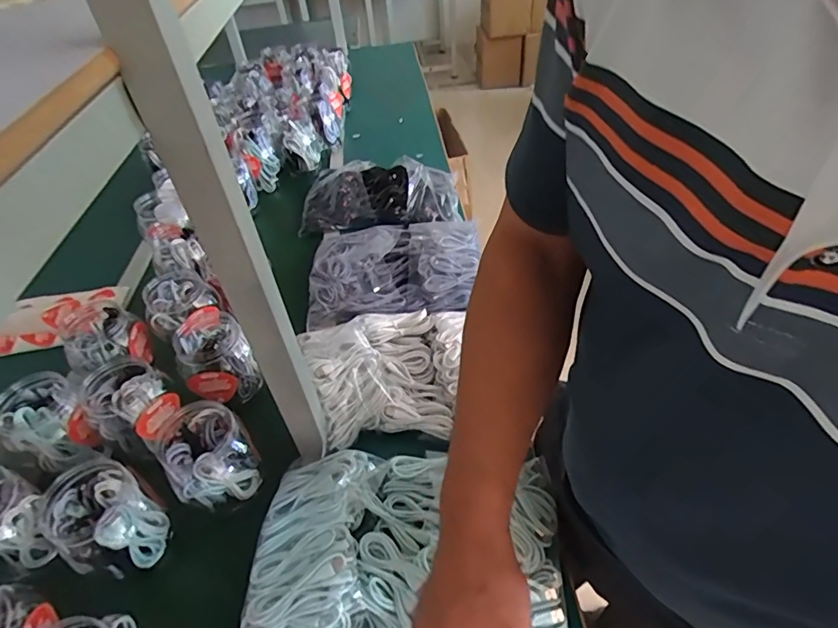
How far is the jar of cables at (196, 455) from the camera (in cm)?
62.7
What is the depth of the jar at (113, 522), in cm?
58.0
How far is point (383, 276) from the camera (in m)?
0.925
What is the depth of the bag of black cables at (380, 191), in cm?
114.8
